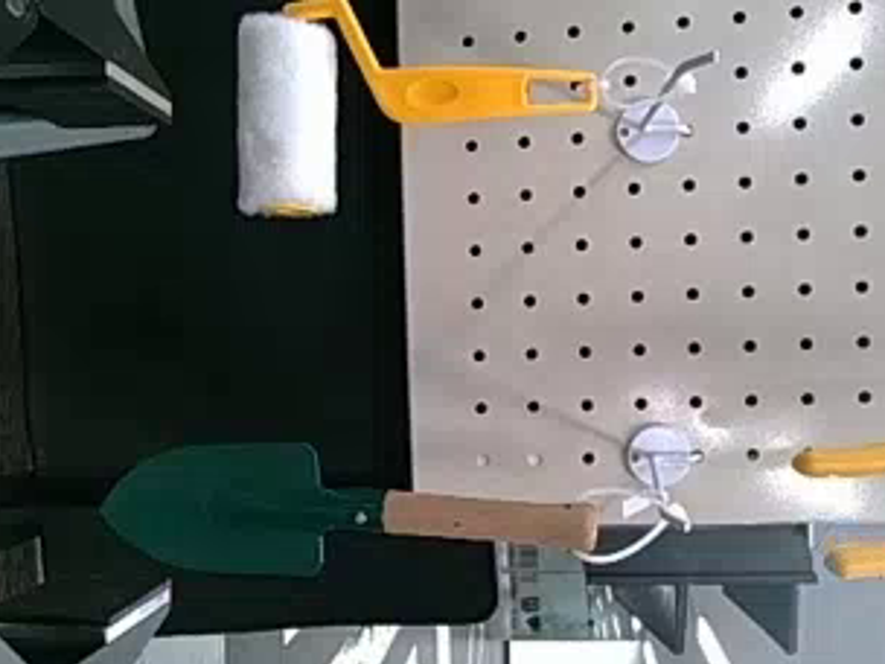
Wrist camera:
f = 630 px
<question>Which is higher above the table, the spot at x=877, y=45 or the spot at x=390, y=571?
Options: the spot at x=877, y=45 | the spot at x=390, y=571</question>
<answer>the spot at x=877, y=45</answer>
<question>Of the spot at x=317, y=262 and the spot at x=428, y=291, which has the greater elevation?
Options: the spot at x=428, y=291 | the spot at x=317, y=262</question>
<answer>the spot at x=428, y=291</answer>
